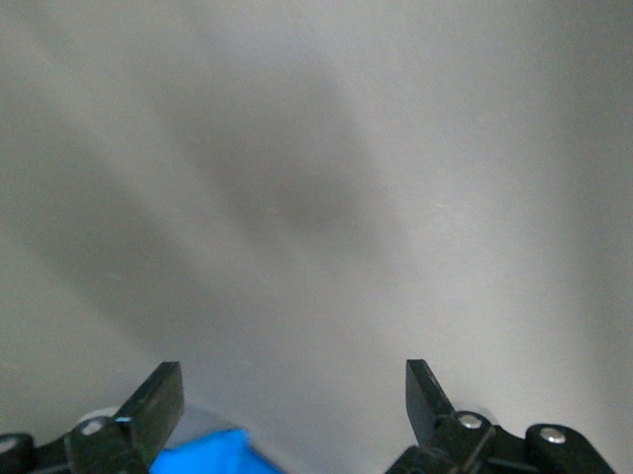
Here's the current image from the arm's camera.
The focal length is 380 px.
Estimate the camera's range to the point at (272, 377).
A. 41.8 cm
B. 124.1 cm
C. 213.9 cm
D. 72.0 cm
A

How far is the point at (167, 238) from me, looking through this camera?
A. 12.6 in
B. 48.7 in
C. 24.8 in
A

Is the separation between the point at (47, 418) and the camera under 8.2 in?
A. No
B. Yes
A

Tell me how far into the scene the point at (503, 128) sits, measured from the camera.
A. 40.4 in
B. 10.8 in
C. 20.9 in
B

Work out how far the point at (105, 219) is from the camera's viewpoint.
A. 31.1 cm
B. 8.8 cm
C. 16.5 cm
A

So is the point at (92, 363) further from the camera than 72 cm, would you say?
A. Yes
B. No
B

